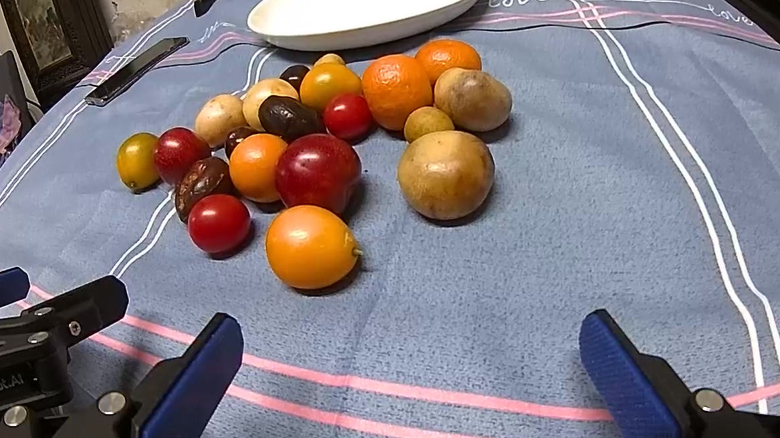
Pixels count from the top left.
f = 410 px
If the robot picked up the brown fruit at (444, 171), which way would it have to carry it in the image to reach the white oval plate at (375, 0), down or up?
up

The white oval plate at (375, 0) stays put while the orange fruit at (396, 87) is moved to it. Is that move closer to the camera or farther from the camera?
farther

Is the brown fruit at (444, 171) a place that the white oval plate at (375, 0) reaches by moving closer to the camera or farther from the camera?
closer

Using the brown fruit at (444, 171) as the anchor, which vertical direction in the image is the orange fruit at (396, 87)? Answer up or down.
up

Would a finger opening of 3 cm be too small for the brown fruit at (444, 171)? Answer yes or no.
yes

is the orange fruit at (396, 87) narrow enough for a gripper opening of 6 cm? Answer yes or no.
yes

